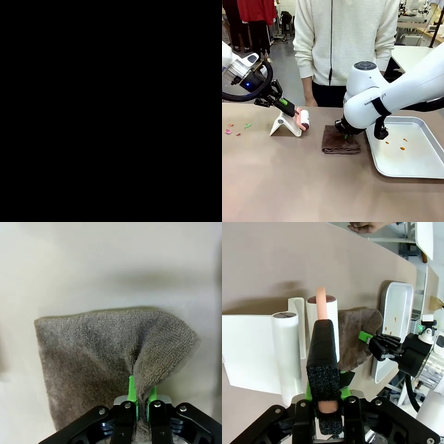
**Question:** Report the depth value at the spot at x=431, y=244.
A. 20.5 inches
B. 86.0 inches
C. 42.0 inches
**Answer:** C

**Question:** Tell me the distance from the viewpoint to the spot at x=251, y=328.
A. 6.6 inches
B. 12.8 inches
**Answer:** A

**Question:** Which is the far one, the spot at x=393, y=229 or the spot at x=278, y=350?
A. the spot at x=393, y=229
B. the spot at x=278, y=350
**Answer:** A

**Question:** What is the range offset of the spot at x=403, y=255 behind the spot at x=335, y=404?
A. 123.9 inches
B. 255.0 inches
C. 29.2 inches
D. 60.2 inches
**Answer:** A

**Question:** How far off is the spot at x=361, y=329 from whoever took this picture?
A. 8.7 inches
B. 16.2 inches
C. 29.9 inches
**Answer:** B

**Question:** If I drew a straight line from the spot at x=403, y=255 to the spot at x=361, y=329, how long would it be?
A. 772.8 inches
B. 144.5 inches
C. 252.6 inches
D. 441.9 inches
**Answer:** B

**Question:** Distance from the spot at x=431, y=244 to the spot at x=251, y=328?
A. 57.6 inches
B. 32.3 inches
**Answer:** A

